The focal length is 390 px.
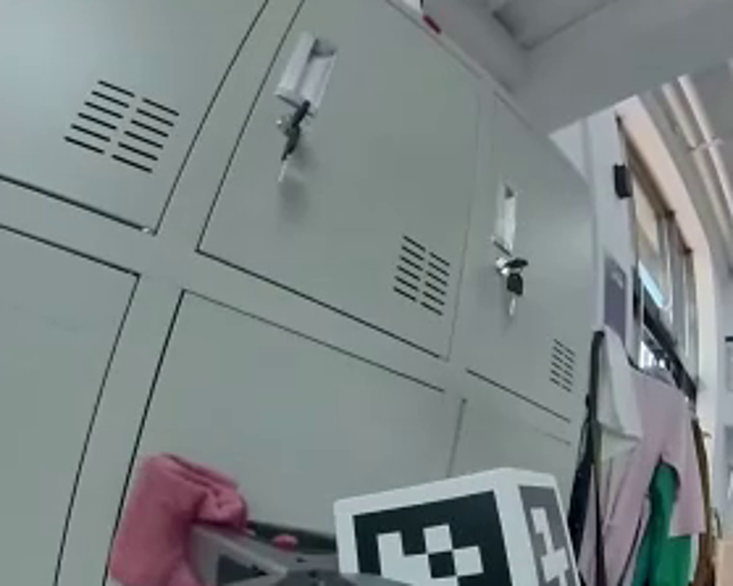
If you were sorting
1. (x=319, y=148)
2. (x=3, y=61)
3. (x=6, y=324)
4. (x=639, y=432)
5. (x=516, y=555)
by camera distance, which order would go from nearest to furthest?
(x=516, y=555) → (x=6, y=324) → (x=3, y=61) → (x=319, y=148) → (x=639, y=432)

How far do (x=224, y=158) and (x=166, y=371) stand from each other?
0.554 ft

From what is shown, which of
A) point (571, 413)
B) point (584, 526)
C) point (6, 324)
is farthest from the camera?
point (584, 526)

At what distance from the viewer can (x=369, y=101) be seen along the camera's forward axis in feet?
1.339

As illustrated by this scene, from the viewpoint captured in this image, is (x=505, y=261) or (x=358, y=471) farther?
(x=505, y=261)

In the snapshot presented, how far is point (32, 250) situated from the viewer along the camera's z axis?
0.654 feet

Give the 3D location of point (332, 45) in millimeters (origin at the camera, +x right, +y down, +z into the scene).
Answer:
(-28, -258, 396)

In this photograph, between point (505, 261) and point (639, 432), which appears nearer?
point (505, 261)

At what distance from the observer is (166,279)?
24.8 centimetres

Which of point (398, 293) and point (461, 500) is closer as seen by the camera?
point (461, 500)

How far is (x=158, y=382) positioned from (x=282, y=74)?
0.951ft

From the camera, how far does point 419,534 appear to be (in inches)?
4.49

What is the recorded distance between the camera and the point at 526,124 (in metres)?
0.615

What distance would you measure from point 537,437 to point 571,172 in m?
0.470

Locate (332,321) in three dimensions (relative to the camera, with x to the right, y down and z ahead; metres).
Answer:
(-0.027, 0.023, 0.322)

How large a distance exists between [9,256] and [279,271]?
18.8 centimetres

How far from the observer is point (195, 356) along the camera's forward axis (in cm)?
24.8

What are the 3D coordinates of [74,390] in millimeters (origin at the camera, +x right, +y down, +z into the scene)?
(-177, 53, 196)

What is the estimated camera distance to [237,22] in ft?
1.096

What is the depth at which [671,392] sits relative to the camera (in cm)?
106.5

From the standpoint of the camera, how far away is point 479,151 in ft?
1.678

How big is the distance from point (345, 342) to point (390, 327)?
0.052 m

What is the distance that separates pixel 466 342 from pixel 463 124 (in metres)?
0.277
